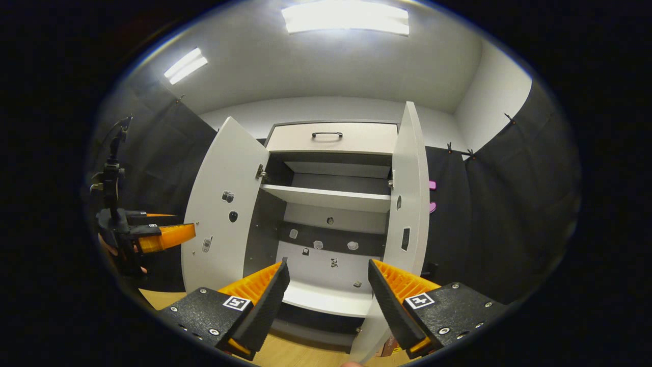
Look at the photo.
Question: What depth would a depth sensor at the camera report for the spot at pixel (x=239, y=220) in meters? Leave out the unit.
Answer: 0.48

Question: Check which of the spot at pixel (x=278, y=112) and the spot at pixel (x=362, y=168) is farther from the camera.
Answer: spot at pixel (x=278, y=112)

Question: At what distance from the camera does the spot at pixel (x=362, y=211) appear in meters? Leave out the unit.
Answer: 0.75

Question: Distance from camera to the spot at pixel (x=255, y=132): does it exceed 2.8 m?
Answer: No

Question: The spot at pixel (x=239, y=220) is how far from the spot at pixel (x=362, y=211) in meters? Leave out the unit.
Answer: 0.54

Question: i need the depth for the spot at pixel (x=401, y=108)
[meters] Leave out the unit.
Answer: 2.05

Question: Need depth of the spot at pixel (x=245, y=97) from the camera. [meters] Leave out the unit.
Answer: 2.38

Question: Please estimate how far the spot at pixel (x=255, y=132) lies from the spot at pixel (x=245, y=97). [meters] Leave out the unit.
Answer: 1.09

